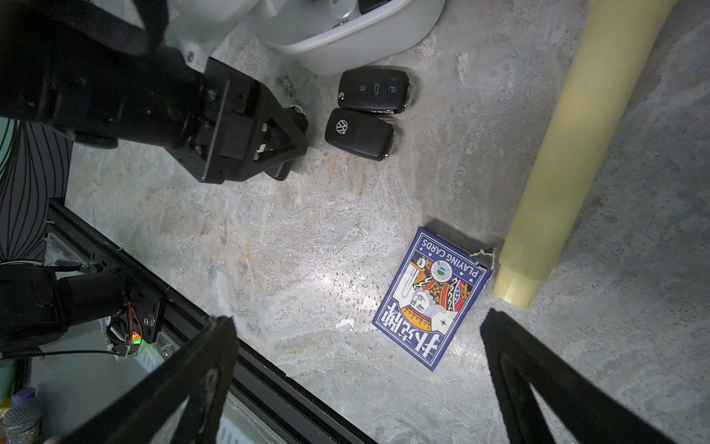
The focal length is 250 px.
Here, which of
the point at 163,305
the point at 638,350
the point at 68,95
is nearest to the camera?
the point at 68,95

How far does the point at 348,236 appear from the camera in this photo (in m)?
0.245

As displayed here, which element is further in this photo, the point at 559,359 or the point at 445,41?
the point at 445,41

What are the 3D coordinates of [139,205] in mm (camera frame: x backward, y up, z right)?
(-381, 22, -333)

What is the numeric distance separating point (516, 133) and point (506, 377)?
17.2cm

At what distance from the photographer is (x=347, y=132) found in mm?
235

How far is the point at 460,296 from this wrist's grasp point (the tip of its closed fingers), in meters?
0.120

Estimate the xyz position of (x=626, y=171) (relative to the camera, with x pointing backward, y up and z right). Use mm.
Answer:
(-169, 31, 183)

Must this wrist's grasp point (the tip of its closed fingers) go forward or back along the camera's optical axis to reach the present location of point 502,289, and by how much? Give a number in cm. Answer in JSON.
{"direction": "forward", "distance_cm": 8.1}

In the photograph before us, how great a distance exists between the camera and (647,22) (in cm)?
14.4

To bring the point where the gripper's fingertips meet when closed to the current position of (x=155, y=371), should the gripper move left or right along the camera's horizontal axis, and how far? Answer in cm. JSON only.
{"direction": "left", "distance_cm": 4.8}

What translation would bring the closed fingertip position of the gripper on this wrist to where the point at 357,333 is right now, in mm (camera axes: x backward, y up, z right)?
(-140, -49, 0)

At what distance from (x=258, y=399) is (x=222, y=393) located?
243mm

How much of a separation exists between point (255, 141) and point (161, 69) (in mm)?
63

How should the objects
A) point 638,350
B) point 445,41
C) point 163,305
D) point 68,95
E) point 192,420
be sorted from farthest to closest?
1. point 163,305
2. point 445,41
3. point 638,350
4. point 68,95
5. point 192,420

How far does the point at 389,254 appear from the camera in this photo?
0.229 m

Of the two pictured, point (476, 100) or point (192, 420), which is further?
point (476, 100)

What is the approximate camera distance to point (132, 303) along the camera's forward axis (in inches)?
14.38

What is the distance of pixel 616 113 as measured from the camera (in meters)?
0.153

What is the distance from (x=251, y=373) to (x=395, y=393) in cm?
16.5

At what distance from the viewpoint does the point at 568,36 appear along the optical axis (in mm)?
185

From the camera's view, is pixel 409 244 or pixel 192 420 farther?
pixel 409 244

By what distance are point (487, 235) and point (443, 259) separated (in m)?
0.042

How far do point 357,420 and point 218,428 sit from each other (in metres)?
0.190

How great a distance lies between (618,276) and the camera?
0.168m

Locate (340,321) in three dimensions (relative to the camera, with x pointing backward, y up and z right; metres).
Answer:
(-0.242, -0.092, -0.016)

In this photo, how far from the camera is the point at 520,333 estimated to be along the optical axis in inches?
3.39
